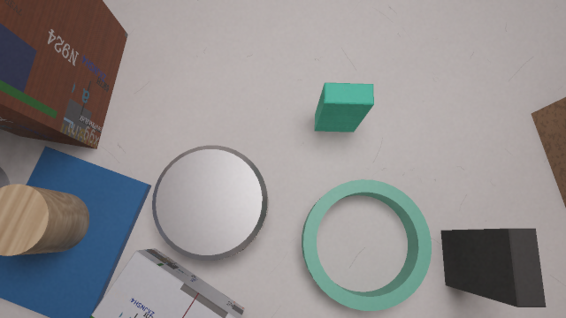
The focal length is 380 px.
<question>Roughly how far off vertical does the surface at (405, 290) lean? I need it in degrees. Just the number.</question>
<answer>89</answer>
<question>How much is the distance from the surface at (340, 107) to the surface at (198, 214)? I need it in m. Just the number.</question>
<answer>0.126</answer>
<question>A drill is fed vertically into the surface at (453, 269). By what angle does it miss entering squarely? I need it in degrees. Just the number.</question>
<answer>90</answer>
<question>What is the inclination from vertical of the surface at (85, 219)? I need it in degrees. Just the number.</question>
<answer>1</answer>
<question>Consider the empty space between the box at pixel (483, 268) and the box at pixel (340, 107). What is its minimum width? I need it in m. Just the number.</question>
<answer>0.106</answer>
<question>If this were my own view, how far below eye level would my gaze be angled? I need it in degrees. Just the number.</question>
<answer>79</answer>
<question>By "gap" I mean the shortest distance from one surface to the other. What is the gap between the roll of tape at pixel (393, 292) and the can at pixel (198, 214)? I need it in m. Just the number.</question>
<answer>0.030</answer>
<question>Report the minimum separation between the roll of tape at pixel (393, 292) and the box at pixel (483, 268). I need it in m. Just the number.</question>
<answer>0.018</answer>
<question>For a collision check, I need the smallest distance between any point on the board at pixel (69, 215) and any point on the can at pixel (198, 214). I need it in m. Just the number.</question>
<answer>0.013</answer>
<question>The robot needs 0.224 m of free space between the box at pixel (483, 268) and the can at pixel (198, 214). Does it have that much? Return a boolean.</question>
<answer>false</answer>
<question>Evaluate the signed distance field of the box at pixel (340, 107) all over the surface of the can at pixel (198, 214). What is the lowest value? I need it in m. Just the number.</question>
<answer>0.059</answer>
